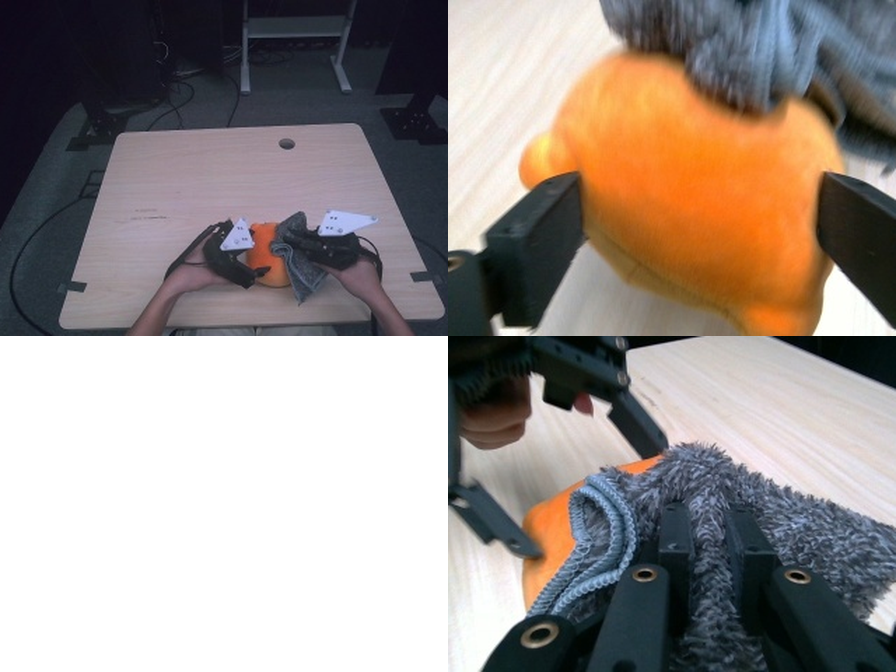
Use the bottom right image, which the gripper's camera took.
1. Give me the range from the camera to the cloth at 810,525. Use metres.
0.095 metres
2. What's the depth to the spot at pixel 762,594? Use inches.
2.9 inches
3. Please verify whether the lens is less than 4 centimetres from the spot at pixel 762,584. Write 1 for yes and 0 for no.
0
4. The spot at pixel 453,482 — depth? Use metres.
0.122 metres
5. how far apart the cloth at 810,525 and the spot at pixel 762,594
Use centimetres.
3.4 centimetres
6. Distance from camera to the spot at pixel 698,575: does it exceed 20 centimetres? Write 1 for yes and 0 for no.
0
